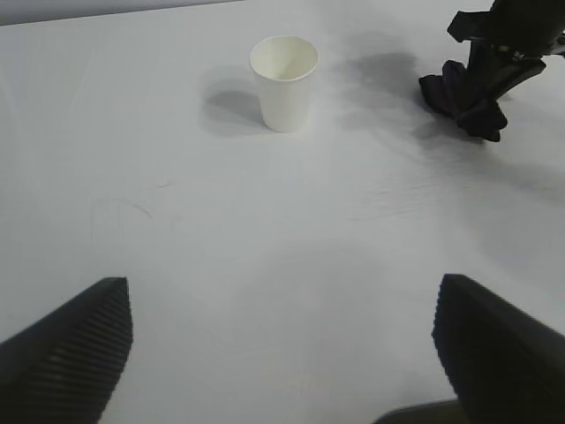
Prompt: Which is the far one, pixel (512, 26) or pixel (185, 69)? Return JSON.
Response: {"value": "pixel (185, 69)"}

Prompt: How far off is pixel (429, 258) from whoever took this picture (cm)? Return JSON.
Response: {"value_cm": 40.8}

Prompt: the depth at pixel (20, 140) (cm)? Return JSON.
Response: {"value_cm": 50.7}

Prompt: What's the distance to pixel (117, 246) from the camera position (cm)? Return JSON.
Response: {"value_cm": 42.0}

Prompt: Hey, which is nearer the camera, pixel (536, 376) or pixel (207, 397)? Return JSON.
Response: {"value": "pixel (536, 376)"}

